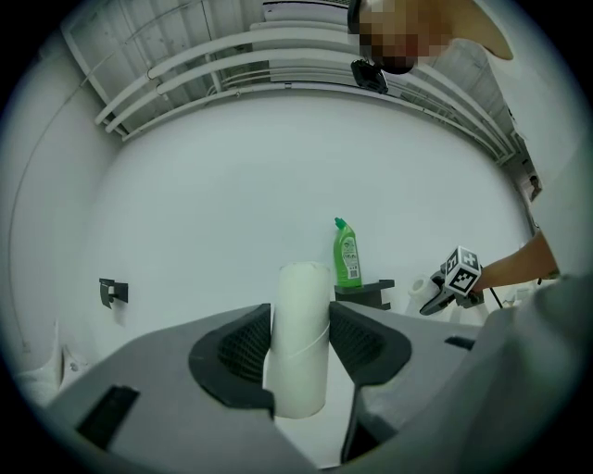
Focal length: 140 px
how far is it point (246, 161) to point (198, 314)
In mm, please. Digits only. 683
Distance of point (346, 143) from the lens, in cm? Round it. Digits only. 64
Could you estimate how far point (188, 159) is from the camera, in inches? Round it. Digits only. 25
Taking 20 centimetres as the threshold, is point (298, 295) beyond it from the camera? no
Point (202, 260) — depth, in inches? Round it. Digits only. 18
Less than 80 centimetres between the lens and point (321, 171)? yes
